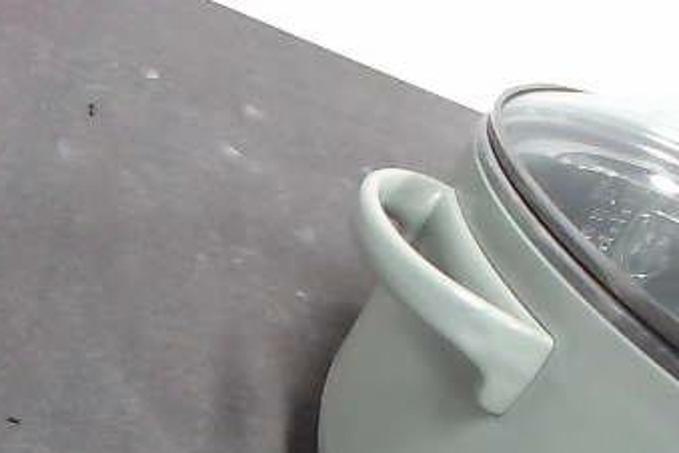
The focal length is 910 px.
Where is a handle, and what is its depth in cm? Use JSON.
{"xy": [467, 305], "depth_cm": 21.8}
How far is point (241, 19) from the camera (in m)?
0.714
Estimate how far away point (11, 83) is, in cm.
46.3
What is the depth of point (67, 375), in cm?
31.8
